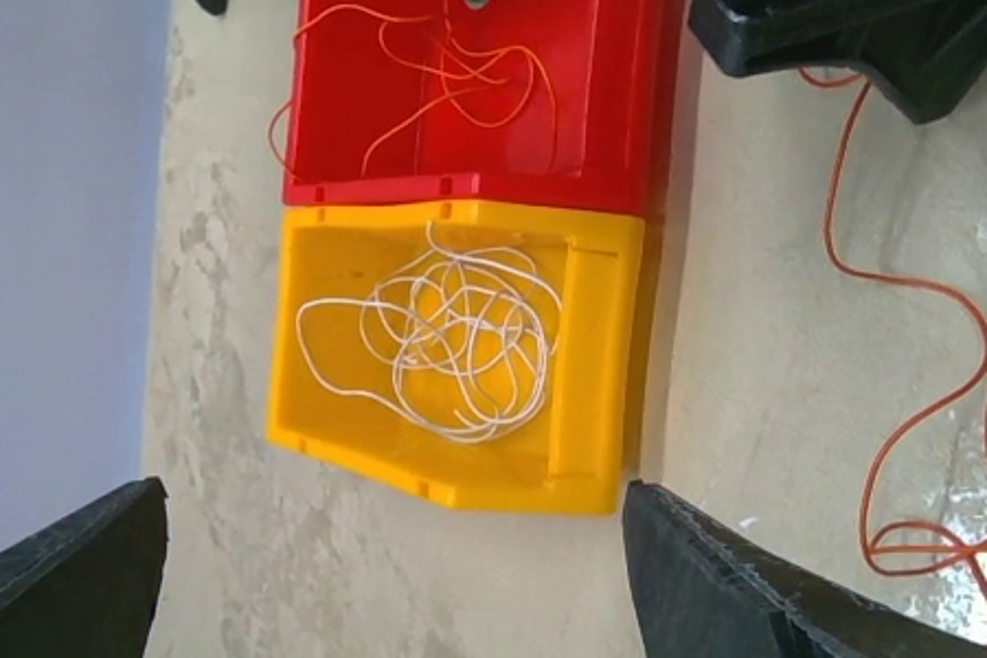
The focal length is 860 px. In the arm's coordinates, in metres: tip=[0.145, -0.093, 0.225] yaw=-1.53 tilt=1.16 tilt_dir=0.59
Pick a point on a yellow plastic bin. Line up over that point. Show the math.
Yellow plastic bin: pixel (560, 466)
Spot straight below the gripper: (896, 459)
Error right in the picture ≈ -0.109 m
Error up in the picture ≈ -0.006 m
Picture right, in the arm's axes = (cos(yaw), sin(yaw)) = (cos(-1.53), sin(-1.53)) = (0.041, -0.999)
Picture up, in the arm's axes = (-sin(yaw), cos(yaw)) = (0.999, 0.041)
Move = error right × picture right + error up × picture up = -0.109 × (0.041, -0.999) + (-0.006) × (0.999, 0.041) = (-0.010, 0.109) m
Target = tip + move = (0.145, -0.093) + (-0.010, 0.109) = (0.135, 0.016) m
Length of the move = √((-0.010)² + 0.109²) = 0.109 m
Lined up already (within 0.02 m)? 0.109 ≥ 0.02, so no
